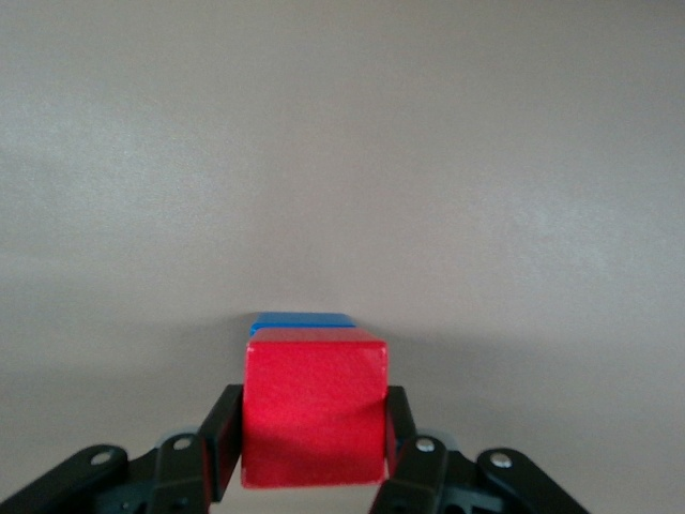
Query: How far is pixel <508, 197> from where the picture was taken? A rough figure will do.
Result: 0.25 m.
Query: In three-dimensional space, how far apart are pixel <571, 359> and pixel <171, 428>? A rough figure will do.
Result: 0.24 m.
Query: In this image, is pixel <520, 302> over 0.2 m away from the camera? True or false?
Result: True.
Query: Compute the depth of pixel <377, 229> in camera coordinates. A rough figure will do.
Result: 0.24 m.
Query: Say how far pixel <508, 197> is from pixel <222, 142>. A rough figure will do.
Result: 0.17 m.
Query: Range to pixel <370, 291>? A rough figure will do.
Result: 0.24 m.
